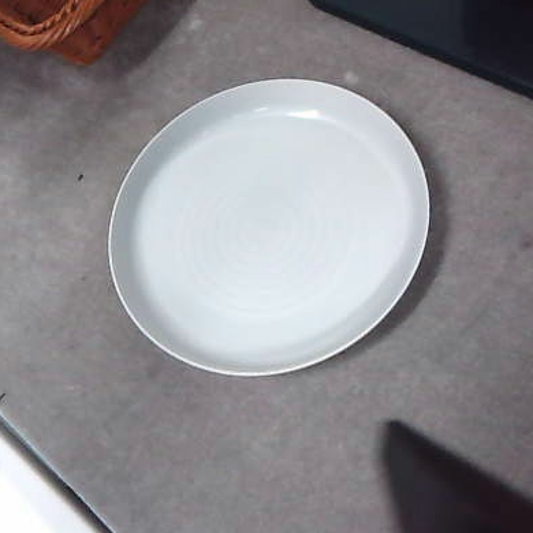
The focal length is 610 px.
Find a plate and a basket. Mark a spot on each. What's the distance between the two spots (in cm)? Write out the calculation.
Plate: at (268, 233), depth ≈ 36.3 cm
Basket: at (70, 11), depth ≈ 39.1 cm
Offset across the image ≈ 18.7 cm
Depth offset = 39.1 − 36.3 = 2.8 cm
Total distance = √(offset across the image² + depth offset²) = √(18.7² + 2.8²) = 18.9 cm
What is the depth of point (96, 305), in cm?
38.9
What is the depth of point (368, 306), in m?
0.33
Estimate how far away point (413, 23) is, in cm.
37.8
